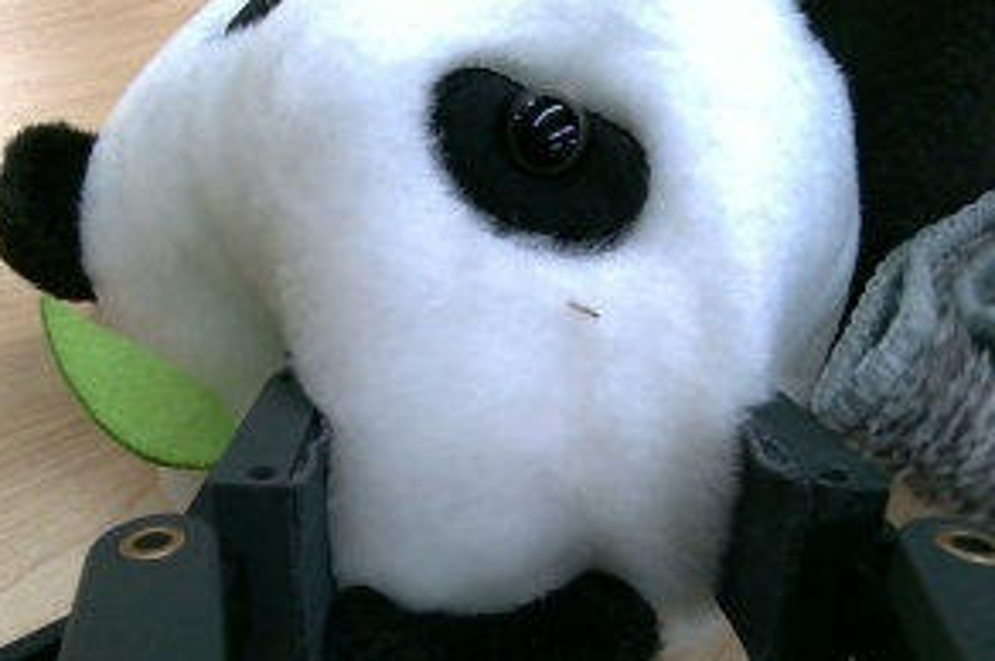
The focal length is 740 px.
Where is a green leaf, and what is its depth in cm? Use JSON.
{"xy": [131, 390], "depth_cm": 11.7}
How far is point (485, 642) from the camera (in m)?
0.09
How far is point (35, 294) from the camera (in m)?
0.16
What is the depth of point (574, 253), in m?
0.09
